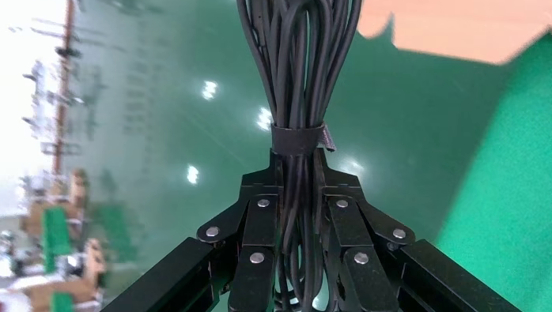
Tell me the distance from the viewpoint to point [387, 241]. 0.11 m
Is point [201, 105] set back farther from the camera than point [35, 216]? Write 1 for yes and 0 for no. 0
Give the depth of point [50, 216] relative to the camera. 4.04 m
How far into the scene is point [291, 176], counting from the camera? 0.15 m
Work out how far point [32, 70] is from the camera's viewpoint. 4.50 m
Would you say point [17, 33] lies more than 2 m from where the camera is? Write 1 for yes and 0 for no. 1
